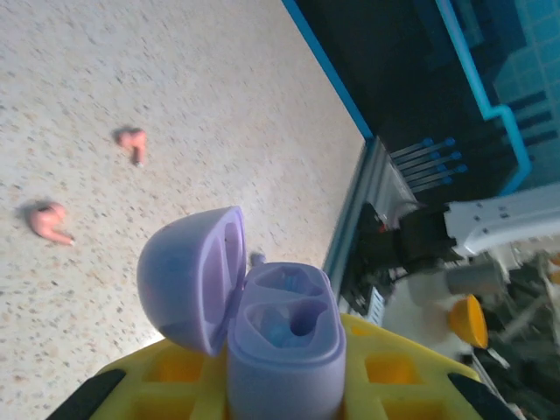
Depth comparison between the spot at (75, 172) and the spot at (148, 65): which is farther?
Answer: the spot at (148, 65)
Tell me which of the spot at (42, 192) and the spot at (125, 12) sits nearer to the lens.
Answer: the spot at (42, 192)
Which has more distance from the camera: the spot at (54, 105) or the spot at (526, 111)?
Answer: the spot at (526, 111)
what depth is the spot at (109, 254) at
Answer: 25.8 cm
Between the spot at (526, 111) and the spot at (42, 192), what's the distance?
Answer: 75.3 cm
